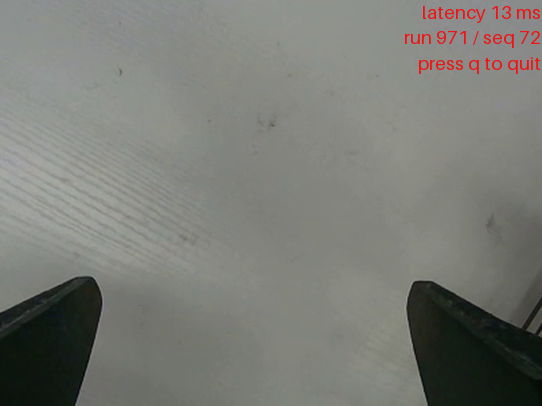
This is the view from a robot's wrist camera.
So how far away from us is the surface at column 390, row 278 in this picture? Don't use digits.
Fourteen inches.
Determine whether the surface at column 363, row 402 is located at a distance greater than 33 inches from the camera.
No.
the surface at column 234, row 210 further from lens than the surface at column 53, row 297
Yes.
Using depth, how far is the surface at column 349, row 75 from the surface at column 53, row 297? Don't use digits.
Eleven inches.
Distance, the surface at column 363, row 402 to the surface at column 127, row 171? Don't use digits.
Eight inches.
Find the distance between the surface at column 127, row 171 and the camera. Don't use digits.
Twelve inches.
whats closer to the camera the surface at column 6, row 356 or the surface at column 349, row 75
The surface at column 6, row 356.
